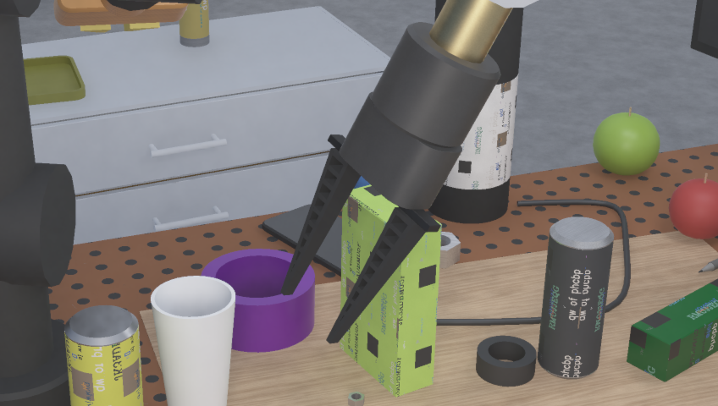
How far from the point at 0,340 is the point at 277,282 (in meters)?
0.280

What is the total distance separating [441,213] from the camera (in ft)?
4.704

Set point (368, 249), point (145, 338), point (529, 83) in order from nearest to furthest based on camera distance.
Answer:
point (368, 249), point (145, 338), point (529, 83)

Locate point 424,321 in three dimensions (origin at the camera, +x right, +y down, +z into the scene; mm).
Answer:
(54, 98, 1123)

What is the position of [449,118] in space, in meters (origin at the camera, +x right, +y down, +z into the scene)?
(0.060, -0.056, 0.900)

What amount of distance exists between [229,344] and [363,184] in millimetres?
372

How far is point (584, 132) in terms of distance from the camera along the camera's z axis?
364.1 cm

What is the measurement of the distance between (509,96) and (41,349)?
0.542 metres

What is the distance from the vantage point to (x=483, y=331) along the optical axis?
4.054 feet

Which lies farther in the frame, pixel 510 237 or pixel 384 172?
pixel 510 237

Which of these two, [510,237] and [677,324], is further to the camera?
[510,237]

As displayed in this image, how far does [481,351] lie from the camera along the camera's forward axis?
117.2cm

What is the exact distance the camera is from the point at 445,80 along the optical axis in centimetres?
88.7

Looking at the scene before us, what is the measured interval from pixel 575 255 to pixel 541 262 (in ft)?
0.793

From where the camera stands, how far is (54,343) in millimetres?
1141

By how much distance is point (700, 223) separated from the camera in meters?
1.373

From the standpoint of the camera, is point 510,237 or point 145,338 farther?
point 510,237

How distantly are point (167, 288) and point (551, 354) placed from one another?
1.089ft

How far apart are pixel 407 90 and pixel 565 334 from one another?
1.121ft

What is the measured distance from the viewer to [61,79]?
2155 mm

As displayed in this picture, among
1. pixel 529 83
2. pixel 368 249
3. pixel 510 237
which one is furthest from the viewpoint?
pixel 529 83

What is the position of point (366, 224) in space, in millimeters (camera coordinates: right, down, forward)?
(6, 18, 1116)

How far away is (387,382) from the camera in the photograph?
1.146 metres
